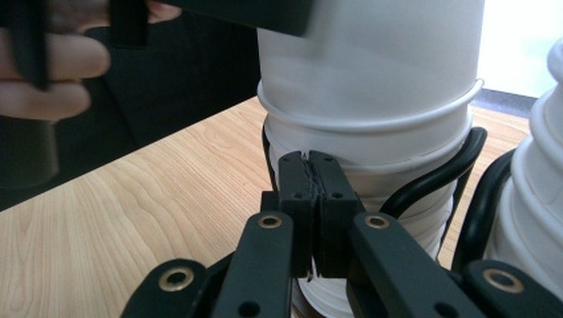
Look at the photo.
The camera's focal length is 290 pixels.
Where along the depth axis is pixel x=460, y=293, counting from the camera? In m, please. 0.047 meters
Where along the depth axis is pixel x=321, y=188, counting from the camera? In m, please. 0.076 meters
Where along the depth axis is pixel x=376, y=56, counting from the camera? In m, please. 0.069 meters
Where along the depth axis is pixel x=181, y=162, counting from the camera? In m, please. 0.361 meters
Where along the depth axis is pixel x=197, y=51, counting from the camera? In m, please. 1.093 meters
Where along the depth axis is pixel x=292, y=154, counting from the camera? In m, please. 0.092 meters
